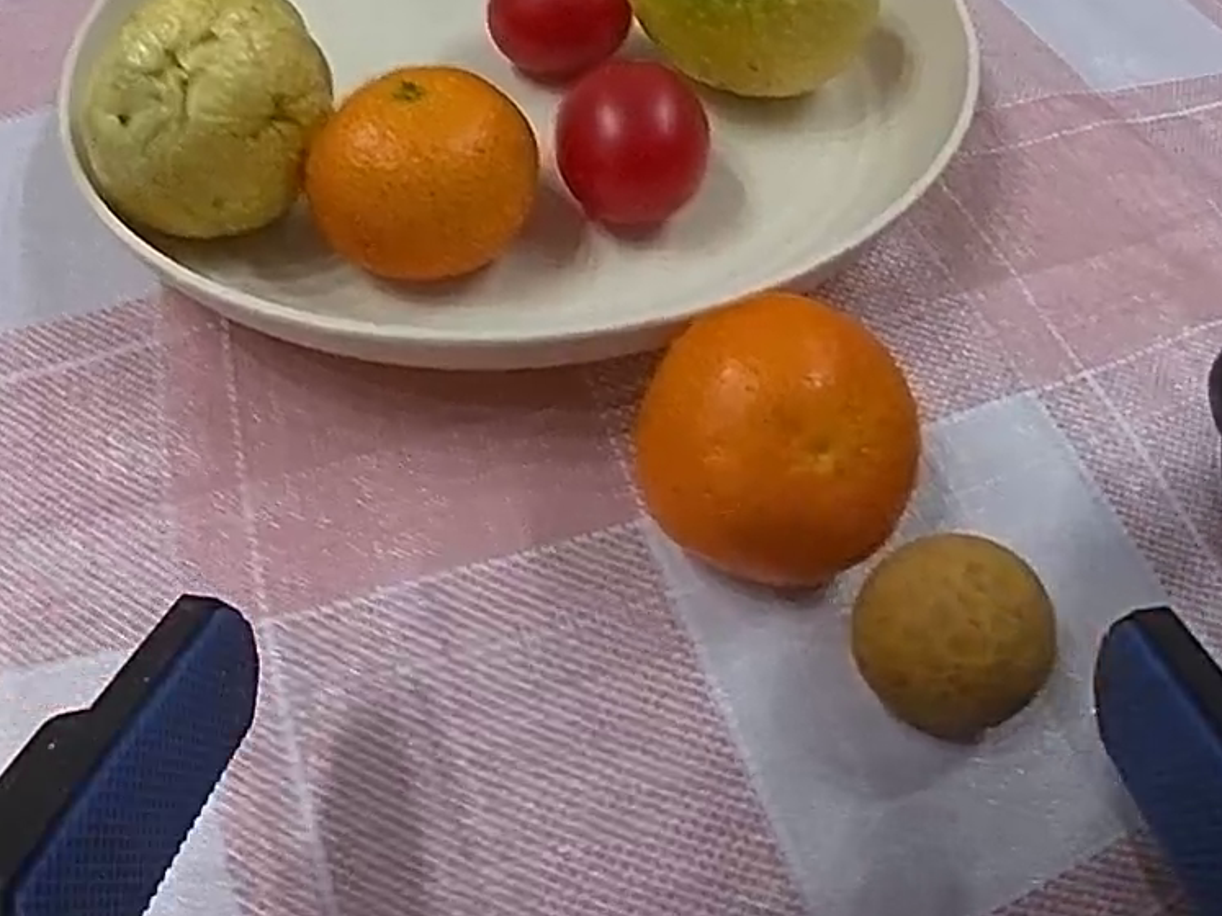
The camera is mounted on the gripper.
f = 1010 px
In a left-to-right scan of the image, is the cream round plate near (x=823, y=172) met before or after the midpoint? After
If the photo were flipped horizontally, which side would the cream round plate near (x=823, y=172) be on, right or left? Left
